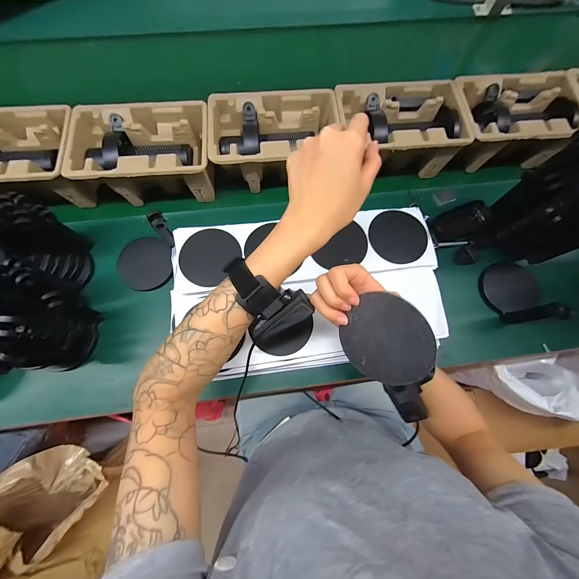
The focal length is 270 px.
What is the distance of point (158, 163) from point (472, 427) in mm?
597

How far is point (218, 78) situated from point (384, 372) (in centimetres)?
119.7

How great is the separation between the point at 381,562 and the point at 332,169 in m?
0.311

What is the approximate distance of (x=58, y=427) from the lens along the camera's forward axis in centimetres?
70.3

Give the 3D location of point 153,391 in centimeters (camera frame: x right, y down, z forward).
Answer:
(-13.3, 10.0, 26.6)

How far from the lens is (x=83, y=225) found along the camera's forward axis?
49.4 centimetres

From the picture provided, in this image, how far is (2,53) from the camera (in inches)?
29.11

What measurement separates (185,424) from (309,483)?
0.441ft

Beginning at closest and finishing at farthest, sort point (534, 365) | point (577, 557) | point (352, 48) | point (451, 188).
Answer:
point (577, 557), point (451, 188), point (534, 365), point (352, 48)

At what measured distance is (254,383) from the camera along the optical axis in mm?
751

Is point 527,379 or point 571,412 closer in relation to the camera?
point 571,412

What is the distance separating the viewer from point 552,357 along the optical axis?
2.454 ft

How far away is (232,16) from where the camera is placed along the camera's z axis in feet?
2.878

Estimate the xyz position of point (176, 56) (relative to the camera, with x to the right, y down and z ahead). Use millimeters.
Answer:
(-386, -798, 925)

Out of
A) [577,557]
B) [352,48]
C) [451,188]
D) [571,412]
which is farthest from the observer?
[352,48]

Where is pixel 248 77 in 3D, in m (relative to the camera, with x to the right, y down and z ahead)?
(-0.155, -0.804, 1.021)

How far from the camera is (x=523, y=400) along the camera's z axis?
0.643 m

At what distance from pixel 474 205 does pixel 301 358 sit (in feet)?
1.462

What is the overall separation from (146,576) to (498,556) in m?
0.245

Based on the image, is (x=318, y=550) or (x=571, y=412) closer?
(x=318, y=550)

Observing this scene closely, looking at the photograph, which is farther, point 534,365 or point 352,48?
point 352,48

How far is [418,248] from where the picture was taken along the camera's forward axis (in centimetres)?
43.0

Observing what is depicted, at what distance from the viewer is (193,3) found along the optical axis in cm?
82.5
